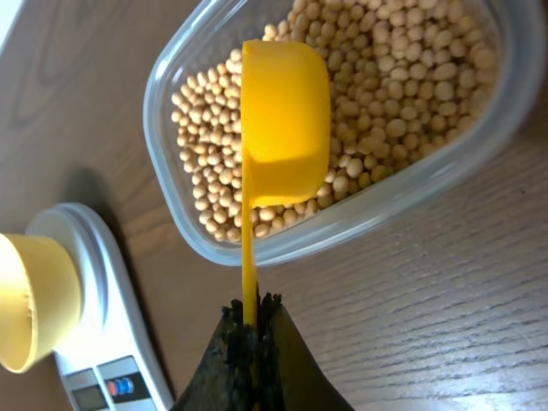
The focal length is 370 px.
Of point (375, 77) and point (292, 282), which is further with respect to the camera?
point (292, 282)

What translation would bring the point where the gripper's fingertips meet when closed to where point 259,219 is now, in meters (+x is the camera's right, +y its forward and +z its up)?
(0.001, 0.079, 0.028)

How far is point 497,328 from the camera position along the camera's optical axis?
0.18 meters

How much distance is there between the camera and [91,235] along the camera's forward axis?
1.030ft

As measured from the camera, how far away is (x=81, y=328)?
1.035 feet

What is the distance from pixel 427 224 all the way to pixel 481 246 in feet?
0.08

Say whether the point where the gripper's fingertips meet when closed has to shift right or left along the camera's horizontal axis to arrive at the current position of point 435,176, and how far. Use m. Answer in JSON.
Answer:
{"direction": "right", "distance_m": 0.059}

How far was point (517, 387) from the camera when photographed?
175 millimetres

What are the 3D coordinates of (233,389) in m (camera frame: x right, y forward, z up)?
(-0.007, 0.064, -0.032)

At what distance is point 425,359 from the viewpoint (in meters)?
0.20

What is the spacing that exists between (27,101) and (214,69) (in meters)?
0.36

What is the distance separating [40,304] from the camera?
0.877ft

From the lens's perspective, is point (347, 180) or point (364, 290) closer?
point (347, 180)

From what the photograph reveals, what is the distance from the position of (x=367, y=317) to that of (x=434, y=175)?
0.12 meters

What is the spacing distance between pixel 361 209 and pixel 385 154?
0.03m

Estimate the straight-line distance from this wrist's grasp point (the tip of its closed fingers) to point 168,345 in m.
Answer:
0.24

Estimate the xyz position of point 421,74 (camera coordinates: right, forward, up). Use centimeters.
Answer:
(5.8, 15.0, 5.1)

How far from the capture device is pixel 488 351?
18.0 cm

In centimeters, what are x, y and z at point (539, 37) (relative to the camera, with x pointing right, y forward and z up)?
(7.1, 10.4, 4.5)

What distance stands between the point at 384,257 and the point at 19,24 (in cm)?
49.4

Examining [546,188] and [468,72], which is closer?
[468,72]

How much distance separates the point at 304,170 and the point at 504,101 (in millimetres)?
60

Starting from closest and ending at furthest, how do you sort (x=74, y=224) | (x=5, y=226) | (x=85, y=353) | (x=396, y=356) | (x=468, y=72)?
(x=468, y=72) → (x=396, y=356) → (x=74, y=224) → (x=85, y=353) → (x=5, y=226)

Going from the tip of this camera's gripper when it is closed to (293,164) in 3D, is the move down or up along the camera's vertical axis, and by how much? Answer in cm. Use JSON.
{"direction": "up", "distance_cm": 4.8}

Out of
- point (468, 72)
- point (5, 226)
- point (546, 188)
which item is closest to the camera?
point (468, 72)

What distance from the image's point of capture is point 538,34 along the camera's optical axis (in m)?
0.10

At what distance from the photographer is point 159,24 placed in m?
0.29
